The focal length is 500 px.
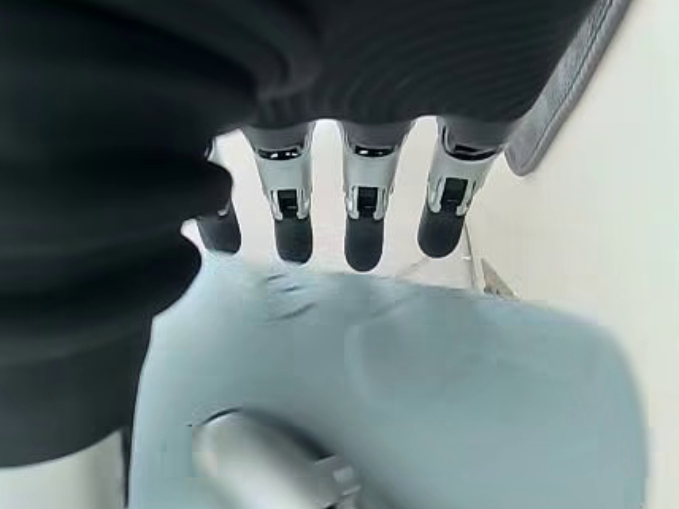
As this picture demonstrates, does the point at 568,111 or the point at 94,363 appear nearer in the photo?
the point at 94,363

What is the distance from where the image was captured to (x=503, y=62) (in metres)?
0.082

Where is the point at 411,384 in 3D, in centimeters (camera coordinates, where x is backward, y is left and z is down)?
(-12.1, -1.8, 3.2)

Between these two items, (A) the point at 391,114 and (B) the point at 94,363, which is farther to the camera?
(A) the point at 391,114

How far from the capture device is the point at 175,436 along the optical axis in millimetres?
112

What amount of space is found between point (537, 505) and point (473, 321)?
48 mm

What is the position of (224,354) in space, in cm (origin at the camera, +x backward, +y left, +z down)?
(-12.5, 3.0, 2.6)

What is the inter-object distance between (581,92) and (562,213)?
0.332 feet

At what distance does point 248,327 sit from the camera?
130 millimetres

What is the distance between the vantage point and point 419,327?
5.13 inches

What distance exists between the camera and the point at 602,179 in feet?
1.075

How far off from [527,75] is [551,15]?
0.045 feet

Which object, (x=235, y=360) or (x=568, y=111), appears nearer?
(x=235, y=360)

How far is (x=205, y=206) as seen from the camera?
0.213 feet

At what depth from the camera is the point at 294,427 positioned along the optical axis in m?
0.111

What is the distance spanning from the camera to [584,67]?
31.1cm

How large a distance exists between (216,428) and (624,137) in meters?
0.276
